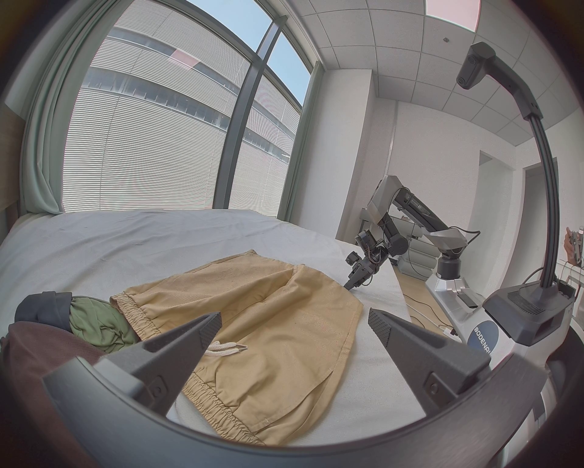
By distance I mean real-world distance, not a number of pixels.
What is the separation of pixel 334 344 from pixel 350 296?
189 mm

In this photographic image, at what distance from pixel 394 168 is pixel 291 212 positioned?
196.2 cm

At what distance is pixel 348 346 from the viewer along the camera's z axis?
0.24m

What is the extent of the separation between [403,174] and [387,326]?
3.06 meters

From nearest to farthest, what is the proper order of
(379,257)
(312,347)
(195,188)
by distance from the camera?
(312,347) → (379,257) → (195,188)

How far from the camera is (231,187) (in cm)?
151.3

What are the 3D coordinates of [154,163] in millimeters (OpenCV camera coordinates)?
(-989, -508, 843)

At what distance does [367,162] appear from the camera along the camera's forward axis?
2.48 meters

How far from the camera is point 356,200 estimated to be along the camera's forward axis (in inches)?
102.68

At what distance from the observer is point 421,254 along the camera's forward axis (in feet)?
6.44

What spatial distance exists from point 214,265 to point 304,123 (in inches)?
91.99

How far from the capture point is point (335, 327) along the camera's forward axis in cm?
29.8

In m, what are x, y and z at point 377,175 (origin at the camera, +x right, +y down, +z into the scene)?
(1.481, -1.021, 2.446)

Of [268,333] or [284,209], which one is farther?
[284,209]

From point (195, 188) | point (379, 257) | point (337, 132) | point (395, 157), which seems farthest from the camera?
point (395, 157)

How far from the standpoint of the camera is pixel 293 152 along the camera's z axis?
204.5cm

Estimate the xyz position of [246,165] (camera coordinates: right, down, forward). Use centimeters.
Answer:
(-49.2, -73.6, 158.1)

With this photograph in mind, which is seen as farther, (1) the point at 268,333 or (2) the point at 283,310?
(2) the point at 283,310

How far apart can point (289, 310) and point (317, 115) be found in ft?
8.59

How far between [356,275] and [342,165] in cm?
192.8

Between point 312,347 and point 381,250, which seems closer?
point 312,347

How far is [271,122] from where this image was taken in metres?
1.69

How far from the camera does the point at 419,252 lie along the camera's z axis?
6.482ft
